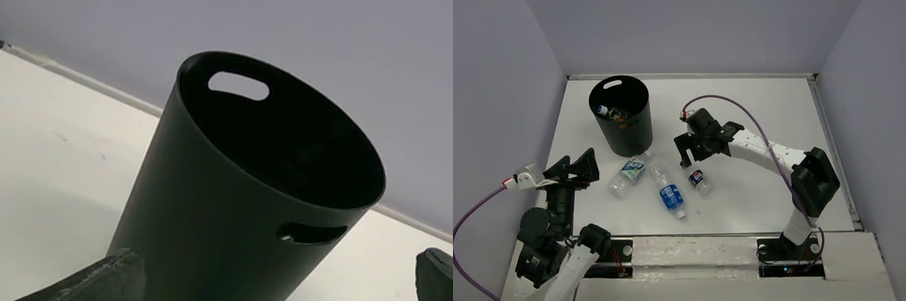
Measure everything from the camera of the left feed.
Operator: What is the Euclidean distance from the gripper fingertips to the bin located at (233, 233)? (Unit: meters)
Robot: 0.209 meters
